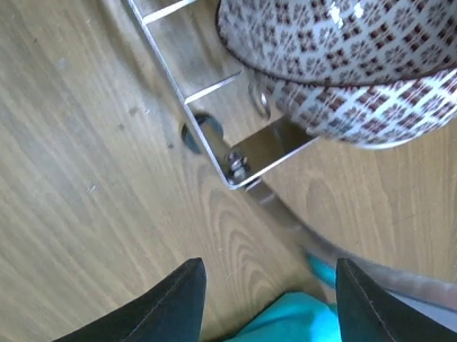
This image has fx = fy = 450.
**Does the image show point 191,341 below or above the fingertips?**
Below

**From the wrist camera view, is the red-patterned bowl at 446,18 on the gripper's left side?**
No

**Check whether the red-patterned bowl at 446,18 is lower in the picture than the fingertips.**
No

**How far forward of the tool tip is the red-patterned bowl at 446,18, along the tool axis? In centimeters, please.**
10.3 cm

